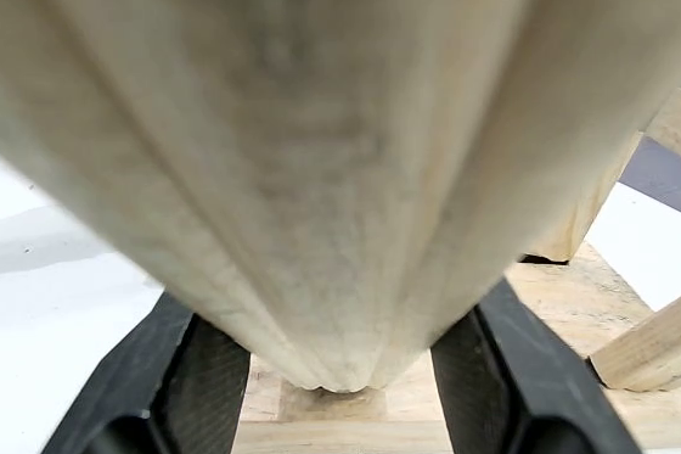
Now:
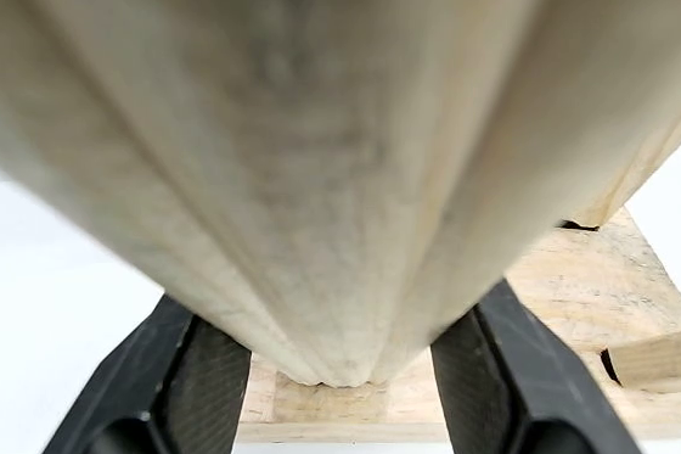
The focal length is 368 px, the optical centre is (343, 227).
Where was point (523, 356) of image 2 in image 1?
on the gripper
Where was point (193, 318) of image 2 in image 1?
on the gripper
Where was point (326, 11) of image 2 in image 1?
moved
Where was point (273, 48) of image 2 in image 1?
moved
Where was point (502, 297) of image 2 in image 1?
on the gripper
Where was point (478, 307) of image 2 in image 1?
on the gripper
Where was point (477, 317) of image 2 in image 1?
on the gripper
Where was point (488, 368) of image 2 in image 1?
on the gripper
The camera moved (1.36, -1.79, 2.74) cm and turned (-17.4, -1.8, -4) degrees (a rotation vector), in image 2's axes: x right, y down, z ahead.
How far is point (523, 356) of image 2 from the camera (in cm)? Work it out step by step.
Same point in image 1: it moves with the camera, so can't triangulate
Depth by eye ≈ 5.9 cm
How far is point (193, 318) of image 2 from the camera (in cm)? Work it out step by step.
Same point in image 1: it moves with the camera, so can't triangulate
Depth by eye ≈ 6.5 cm
